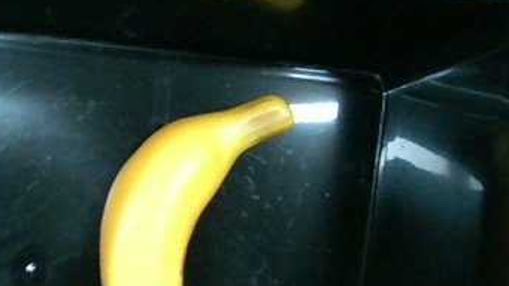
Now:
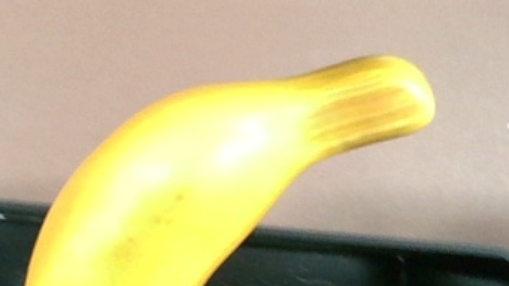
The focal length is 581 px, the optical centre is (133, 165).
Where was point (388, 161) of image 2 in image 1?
out of view
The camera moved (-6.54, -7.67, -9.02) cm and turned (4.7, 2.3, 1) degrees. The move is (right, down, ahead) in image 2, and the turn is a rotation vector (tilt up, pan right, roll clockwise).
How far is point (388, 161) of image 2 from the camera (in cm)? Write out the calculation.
Same point in image 1: out of view, so can't triangulate
Depth by eye ≈ 35.9 cm
